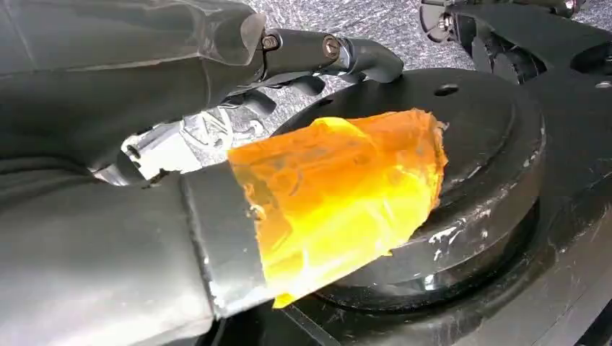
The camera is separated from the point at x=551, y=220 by 97mm.
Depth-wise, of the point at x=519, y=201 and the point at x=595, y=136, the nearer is the point at x=519, y=201.
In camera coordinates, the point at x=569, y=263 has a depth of 99mm.
